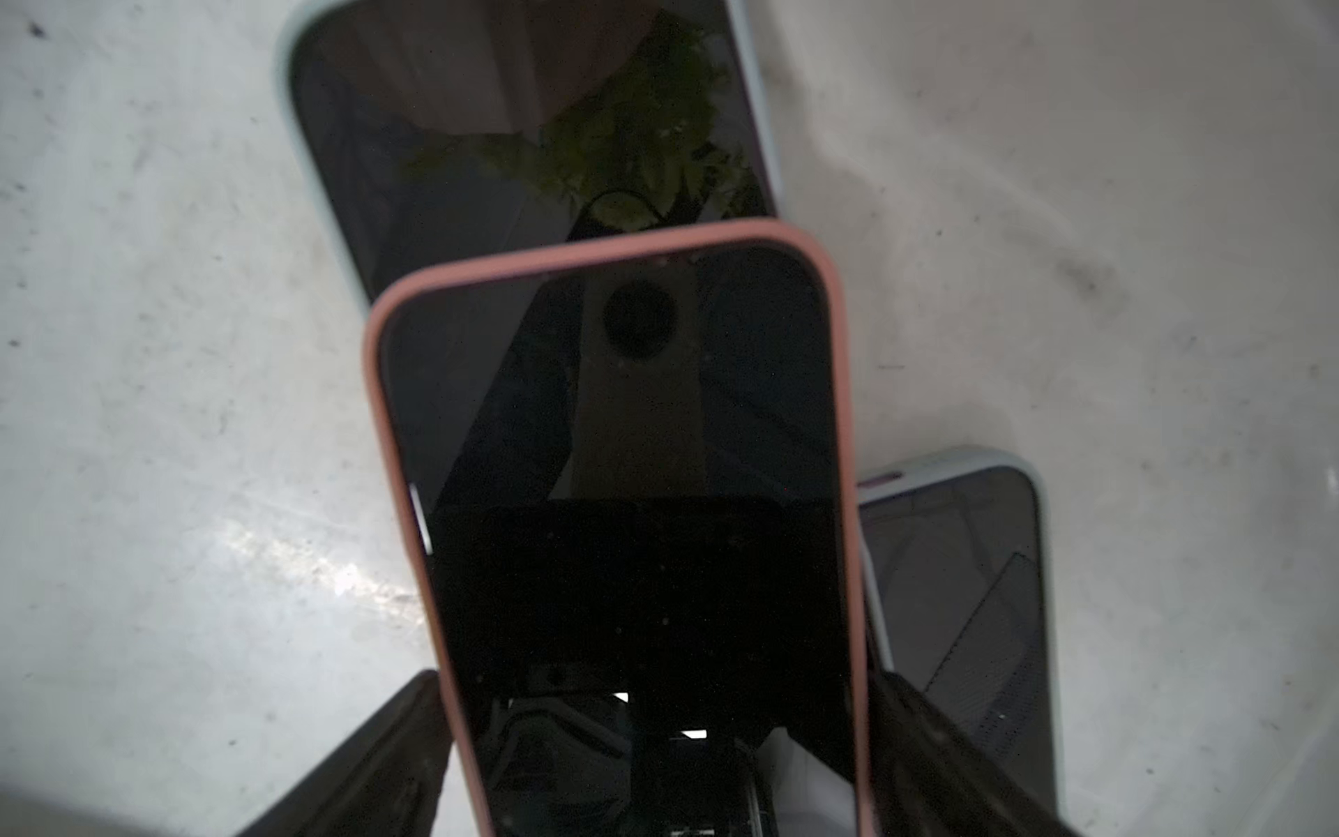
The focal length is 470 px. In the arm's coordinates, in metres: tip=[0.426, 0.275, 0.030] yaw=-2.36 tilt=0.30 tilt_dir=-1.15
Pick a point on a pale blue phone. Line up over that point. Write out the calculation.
Pale blue phone: at (508, 108)
Where the gripper would land: (652, 649)
Error right in the image ≈ -0.026 m
Error up in the image ≈ 0.100 m
Image right, in the arm's axes = (cos(yaw), sin(yaw)) = (cos(-2.36), sin(-2.36)) = (-0.710, -0.704)
Image up, in the arm's axes = (-sin(yaw), cos(yaw)) = (0.704, -0.710)
Move = error right × image right + error up × image up = -0.026 × (-0.710, -0.704) + 0.100 × (0.704, -0.710) = (0.089, -0.053) m
New position = tip + move = (0.426, 0.275) + (0.089, -0.053) = (0.515, 0.222) m
Distance to move = √(0.089² + (-0.053)²) = 0.104 m
Lined up before the move (within 0.02 m)? 0.104 ≥ 0.02, so no
